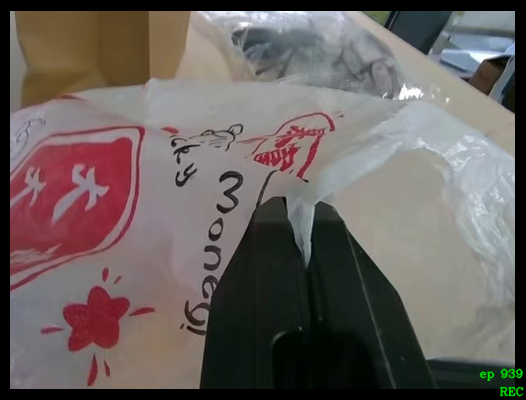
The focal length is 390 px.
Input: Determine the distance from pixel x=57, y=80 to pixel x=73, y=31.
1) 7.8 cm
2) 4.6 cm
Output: 2)
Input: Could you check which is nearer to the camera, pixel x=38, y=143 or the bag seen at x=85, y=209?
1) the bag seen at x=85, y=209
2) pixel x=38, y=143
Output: 1)
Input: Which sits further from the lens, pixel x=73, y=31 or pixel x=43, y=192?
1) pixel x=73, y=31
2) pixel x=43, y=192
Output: 1)
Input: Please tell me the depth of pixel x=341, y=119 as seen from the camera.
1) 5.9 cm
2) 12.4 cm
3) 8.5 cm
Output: 2)
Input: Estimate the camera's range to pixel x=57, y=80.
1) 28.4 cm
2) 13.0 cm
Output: 1)
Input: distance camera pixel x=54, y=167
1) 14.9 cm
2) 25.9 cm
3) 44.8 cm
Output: 1)
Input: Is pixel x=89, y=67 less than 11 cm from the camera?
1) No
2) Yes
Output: 1)
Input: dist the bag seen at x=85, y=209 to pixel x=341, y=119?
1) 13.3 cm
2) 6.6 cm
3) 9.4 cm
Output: 3)
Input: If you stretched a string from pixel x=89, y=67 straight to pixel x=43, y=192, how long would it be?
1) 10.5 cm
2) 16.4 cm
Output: 2)
